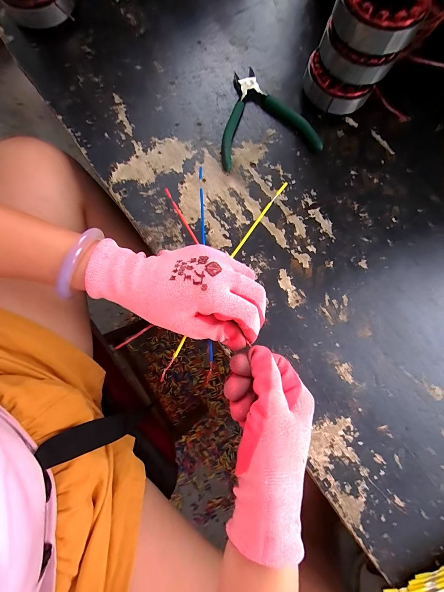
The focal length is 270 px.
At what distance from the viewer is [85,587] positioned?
0.28m

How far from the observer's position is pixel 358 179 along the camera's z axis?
13.45 inches

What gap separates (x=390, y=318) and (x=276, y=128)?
0.28 meters

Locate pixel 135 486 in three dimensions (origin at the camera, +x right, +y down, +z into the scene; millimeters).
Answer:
(-117, 257, 359)

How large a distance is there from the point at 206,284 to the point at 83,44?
0.41 metres

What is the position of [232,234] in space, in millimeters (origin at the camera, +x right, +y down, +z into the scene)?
(13, -73, 319)

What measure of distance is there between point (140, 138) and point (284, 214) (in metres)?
0.21

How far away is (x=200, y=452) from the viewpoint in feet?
2.57

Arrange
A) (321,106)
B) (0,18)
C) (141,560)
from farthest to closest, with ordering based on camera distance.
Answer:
(0,18), (321,106), (141,560)

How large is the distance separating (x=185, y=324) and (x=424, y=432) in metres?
0.28

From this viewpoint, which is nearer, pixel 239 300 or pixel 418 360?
pixel 239 300

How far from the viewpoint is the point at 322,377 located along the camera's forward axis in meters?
0.29

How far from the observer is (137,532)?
31.9 centimetres

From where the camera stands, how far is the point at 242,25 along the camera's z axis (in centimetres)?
37.8

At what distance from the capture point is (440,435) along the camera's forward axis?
28.4 cm

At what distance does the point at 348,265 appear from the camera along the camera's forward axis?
12.54 inches

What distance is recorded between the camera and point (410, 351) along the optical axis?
0.983 ft

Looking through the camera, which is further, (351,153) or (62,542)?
(351,153)

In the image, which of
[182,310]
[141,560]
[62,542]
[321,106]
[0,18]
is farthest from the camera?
[0,18]

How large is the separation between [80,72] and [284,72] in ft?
0.92

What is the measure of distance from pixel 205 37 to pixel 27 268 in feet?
1.29

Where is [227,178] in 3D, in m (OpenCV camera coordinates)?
(0.007, -0.147, 0.333)

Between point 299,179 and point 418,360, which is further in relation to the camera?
point 299,179
